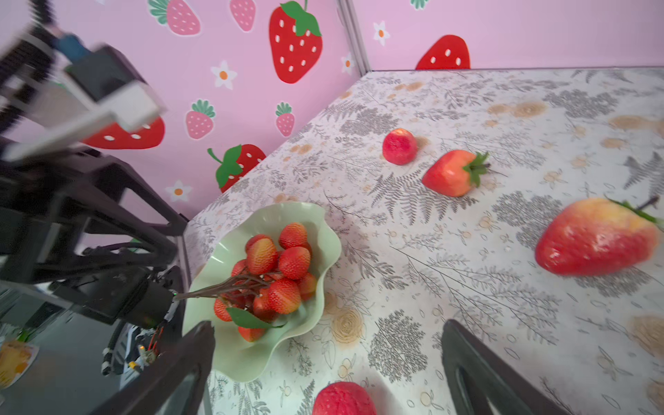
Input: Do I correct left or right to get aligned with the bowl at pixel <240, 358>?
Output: It's left for the bowl at pixel <240, 358>.
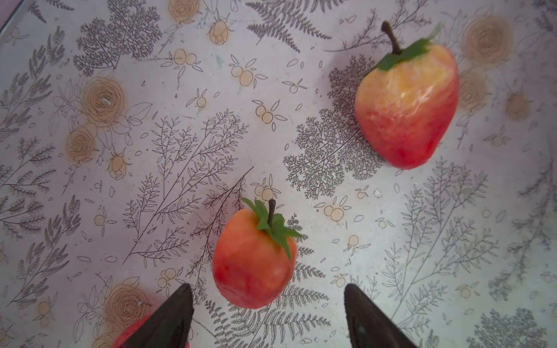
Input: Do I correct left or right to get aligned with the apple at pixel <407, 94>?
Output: It's right for the apple at pixel <407, 94>.
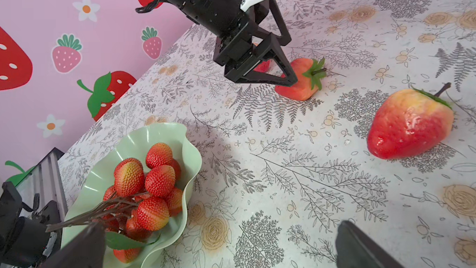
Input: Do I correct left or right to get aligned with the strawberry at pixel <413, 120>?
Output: It's right for the strawberry at pixel <413, 120>.
